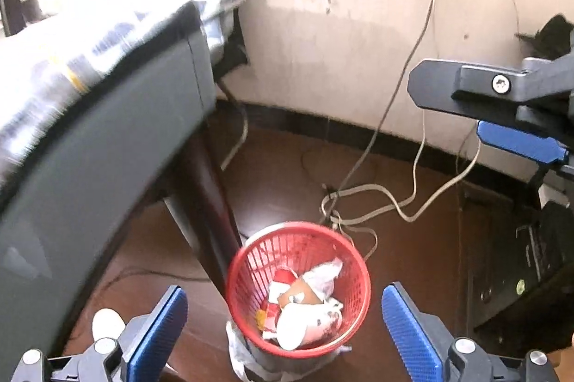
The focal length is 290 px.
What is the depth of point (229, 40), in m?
0.751
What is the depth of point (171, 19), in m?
0.156
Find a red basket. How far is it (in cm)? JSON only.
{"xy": [301, 246], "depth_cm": 47.1}
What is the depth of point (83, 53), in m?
0.103
